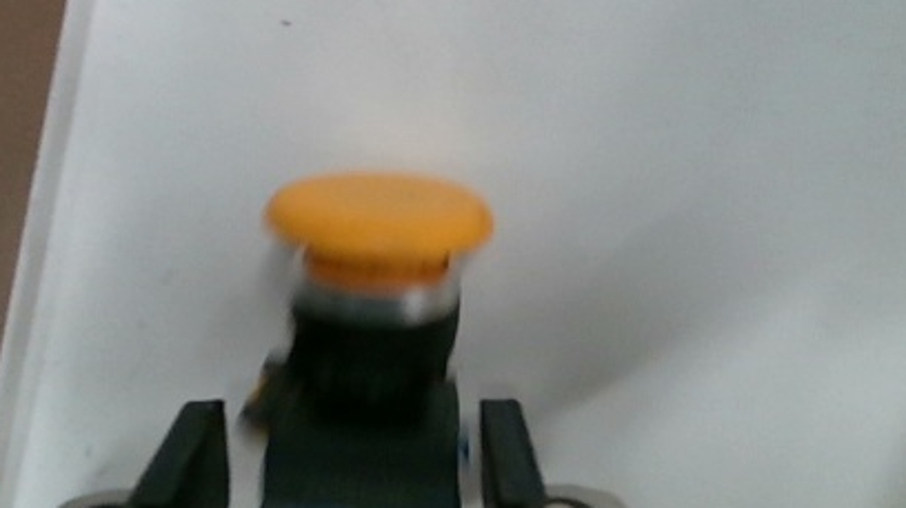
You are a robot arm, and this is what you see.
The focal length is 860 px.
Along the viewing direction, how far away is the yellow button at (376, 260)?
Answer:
6.1in
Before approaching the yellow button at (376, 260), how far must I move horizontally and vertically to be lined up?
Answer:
right: 0.2in and up: 1.4in
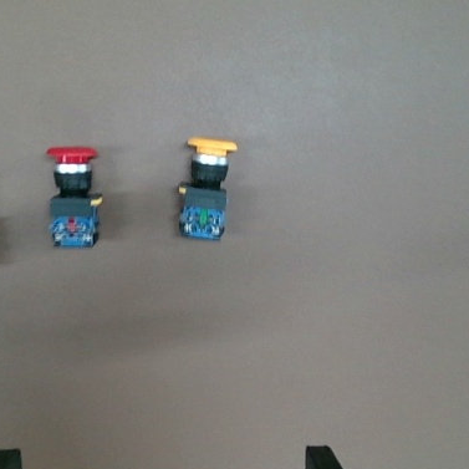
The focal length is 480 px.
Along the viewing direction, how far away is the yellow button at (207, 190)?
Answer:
15.0in
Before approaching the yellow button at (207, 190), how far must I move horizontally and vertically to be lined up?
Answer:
right: 0.9in and up: 4.1in
